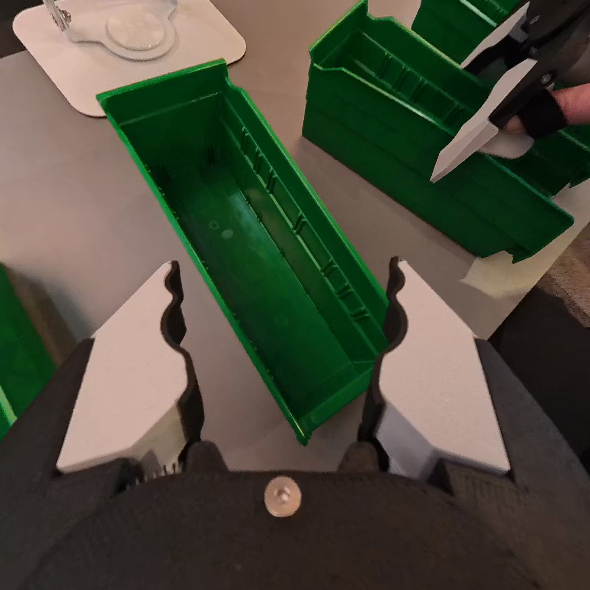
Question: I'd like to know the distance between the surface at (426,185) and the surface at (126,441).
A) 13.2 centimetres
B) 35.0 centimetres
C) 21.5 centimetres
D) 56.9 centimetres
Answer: B

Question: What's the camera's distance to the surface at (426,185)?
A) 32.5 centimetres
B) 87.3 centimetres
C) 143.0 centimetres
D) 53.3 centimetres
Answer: A

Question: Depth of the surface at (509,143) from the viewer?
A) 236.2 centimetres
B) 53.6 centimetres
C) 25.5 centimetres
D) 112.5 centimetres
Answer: C

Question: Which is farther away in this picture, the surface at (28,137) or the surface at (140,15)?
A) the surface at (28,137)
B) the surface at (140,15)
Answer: B

